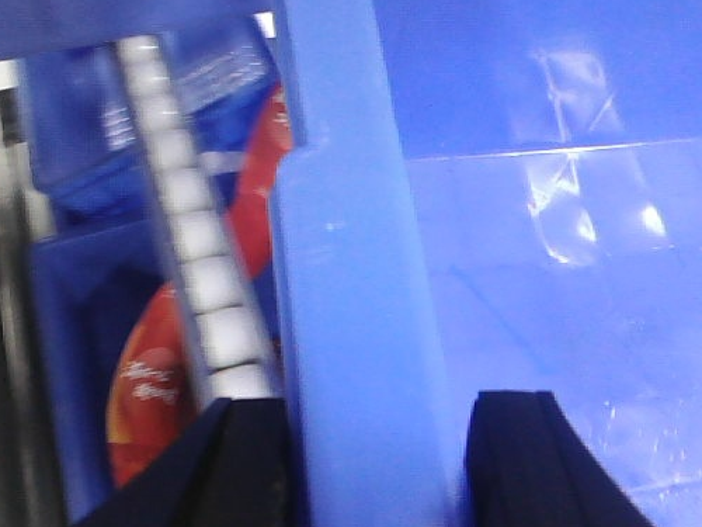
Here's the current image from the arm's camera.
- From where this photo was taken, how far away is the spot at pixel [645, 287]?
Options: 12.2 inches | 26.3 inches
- 12.2 inches
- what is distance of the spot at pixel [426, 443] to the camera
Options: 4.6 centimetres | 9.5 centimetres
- 9.5 centimetres
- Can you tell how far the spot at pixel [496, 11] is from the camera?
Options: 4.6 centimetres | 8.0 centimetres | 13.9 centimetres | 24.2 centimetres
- 24.2 centimetres
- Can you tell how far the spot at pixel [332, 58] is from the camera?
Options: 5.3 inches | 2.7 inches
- 5.3 inches
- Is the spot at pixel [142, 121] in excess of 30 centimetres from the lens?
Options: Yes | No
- Yes
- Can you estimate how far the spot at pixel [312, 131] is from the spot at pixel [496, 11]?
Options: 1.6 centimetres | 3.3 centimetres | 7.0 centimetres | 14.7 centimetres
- 14.7 centimetres
